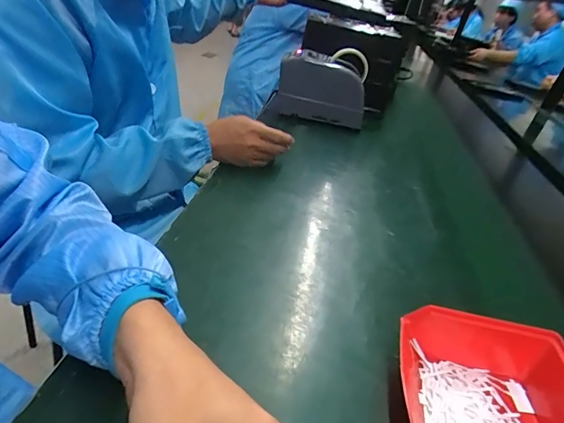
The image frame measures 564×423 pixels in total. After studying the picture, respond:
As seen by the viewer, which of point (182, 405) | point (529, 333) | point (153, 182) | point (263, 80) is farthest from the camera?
point (263, 80)

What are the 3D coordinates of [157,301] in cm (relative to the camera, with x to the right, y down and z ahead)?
(-8.4, 6.1, 25.9)

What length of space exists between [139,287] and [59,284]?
0.235 ft

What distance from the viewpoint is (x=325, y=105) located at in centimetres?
86.0

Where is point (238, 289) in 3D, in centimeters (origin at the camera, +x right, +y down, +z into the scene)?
(-4.8, 8.6, 42.7)

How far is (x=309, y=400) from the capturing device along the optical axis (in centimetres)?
31.2

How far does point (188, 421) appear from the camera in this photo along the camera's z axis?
0.19m

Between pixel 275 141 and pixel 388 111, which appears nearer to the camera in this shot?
pixel 275 141

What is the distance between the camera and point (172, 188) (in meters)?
0.62

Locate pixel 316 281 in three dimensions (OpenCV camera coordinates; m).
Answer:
(0.040, 0.080, 0.439)

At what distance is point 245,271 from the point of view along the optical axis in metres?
0.45

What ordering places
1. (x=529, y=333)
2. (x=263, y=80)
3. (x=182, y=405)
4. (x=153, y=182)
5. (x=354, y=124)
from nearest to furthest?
(x=182, y=405), (x=529, y=333), (x=153, y=182), (x=354, y=124), (x=263, y=80)

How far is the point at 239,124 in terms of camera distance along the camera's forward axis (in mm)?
630

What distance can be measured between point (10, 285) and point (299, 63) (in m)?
0.74

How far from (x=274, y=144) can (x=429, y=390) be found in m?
0.43

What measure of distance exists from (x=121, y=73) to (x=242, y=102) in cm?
131.0

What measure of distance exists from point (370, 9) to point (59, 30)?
782 millimetres

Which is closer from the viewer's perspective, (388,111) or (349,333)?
(349,333)

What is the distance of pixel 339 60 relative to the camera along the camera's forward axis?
907mm

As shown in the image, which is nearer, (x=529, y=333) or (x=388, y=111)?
(x=529, y=333)

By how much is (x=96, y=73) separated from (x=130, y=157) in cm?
12.1

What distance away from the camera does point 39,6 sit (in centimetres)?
42.7

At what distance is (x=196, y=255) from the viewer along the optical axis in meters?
0.46
